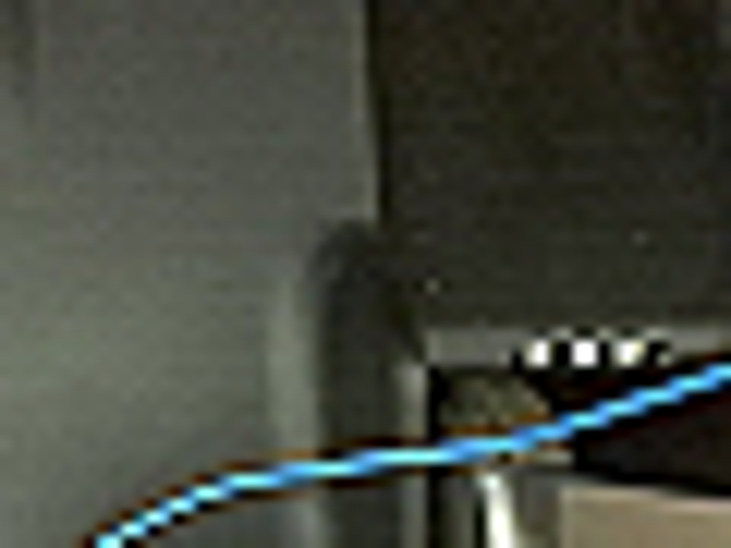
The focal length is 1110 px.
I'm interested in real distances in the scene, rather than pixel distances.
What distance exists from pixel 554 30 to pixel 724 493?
28.3cm

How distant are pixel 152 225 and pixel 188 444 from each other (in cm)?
8.1

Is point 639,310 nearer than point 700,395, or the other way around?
point 700,395

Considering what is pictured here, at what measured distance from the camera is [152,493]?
1.251 ft

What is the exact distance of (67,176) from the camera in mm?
401

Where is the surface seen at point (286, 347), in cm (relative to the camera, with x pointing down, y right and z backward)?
(2.7, -2.9, -39.9)

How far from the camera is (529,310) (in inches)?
18.10

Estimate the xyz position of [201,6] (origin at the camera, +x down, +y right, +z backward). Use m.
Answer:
(-0.100, -0.061, -0.424)

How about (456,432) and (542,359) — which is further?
(542,359)

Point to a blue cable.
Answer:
(274, 481)

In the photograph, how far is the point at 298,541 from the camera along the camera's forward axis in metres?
0.382

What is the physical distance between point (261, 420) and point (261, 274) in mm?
54

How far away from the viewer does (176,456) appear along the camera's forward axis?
386mm

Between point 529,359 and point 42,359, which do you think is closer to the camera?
point 42,359

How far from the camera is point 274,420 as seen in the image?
1.292 ft

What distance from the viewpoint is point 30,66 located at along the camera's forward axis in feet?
1.331

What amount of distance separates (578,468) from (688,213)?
0.685ft

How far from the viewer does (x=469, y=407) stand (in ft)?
1.167
